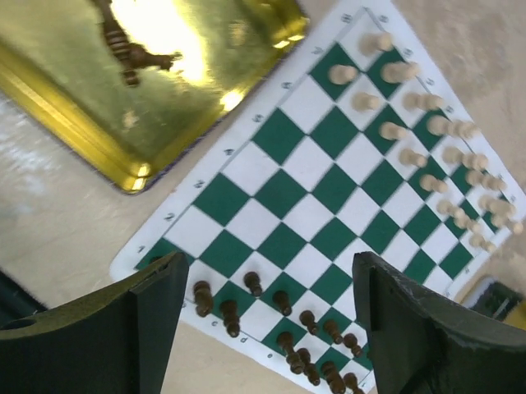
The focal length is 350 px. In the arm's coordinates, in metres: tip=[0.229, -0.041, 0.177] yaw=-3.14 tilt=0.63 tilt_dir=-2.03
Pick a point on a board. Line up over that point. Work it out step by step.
Board: at (301, 194)
Where the gripper would land: (221, 178)
Offset right in the image ≈ 0.071 m
Offset up in the image ≈ -0.019 m
Image right, in the arm's axes = (cos(yaw), sin(yaw)) = (cos(-3.14), sin(-3.14)) = (-1.000, -0.002)
Image up, in the arm's axes = (-sin(yaw), cos(yaw)) = (0.002, -1.000)
Move = offset right × image right + offset up × image up = 0.071 × (-1.000, -0.002) + (-0.019) × (0.002, -1.000) = (-0.071, 0.019) m
New position = tip + move = (0.229, -0.041) + (-0.071, 0.019) = (0.158, -0.022) m
Length of the move = √((-0.071)² + 0.019²) = 0.073 m
Lined up before moving (within 0.02 m)? 0.073 ≥ 0.02, so no
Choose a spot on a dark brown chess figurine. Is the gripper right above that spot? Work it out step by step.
Dark brown chess figurine: at (136, 59)
Where the gripper would land: (221, 178)
Offset right in the image ≈ -0.059 m
Offset up in the image ≈ 0.092 m
Image right, in the arm's axes = (cos(yaw), sin(yaw)) = (cos(-3.14), sin(-3.14)) = (-1.000, -0.002)
Image up, in the arm's axes = (-sin(yaw), cos(yaw)) = (0.002, -1.000)
Move = offset right × image right + offset up × image up = -0.059 × (-1.000, -0.002) + 0.092 × (0.002, -1.000) = (0.059, -0.092) m
New position = tip + move = (0.229, -0.041) + (0.059, -0.092) = (0.288, -0.133) m
Length of the move = √(0.059² + (-0.092)²) = 0.109 m
Lined up (within 0.02 m)? 0.109 ≥ 0.02, so no
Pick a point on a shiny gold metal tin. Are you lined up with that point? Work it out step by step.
Shiny gold metal tin: at (32, 43)
Where the gripper would land: (221, 178)
Offset right in the image ≈ -0.122 m
Offset up in the image ≈ 0.100 m
Image right, in the arm's axes = (cos(yaw), sin(yaw)) = (cos(-3.14), sin(-3.14)) = (-1.000, -0.002)
Image up, in the arm's axes = (-sin(yaw), cos(yaw)) = (0.002, -1.000)
Move = offset right × image right + offset up × image up = -0.122 × (-1.000, -0.002) + 0.100 × (0.002, -1.000) = (0.122, -0.100) m
New position = tip + move = (0.229, -0.041) + (0.122, -0.100) = (0.351, -0.141) m
Length of the move = √(0.122² + (-0.100)²) = 0.158 m
Lined up (within 0.02 m)? 0.158 ≥ 0.02, so no
